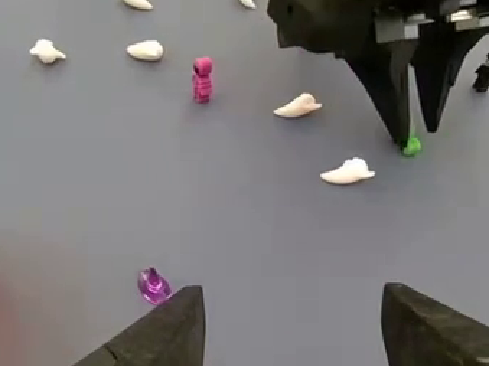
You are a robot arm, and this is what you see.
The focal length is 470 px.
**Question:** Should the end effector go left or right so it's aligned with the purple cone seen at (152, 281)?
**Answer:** Left

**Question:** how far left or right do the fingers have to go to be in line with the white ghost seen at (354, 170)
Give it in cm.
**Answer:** Right: 6 cm

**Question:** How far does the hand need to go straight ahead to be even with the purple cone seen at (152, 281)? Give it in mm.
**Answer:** 138 mm

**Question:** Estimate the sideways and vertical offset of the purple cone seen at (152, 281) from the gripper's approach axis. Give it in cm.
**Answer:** Left: 6 cm, down: 6 cm

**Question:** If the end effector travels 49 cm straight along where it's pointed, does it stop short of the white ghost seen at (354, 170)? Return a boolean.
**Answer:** False

